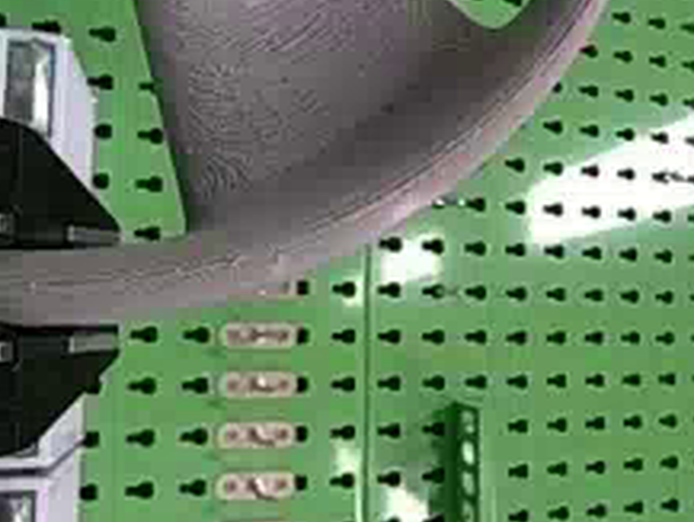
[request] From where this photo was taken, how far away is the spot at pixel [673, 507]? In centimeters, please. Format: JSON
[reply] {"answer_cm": 78.3}
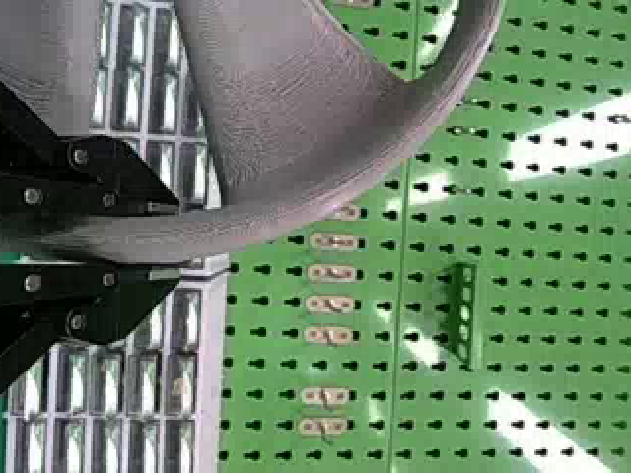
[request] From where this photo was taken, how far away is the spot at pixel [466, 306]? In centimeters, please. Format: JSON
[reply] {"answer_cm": 64.8}
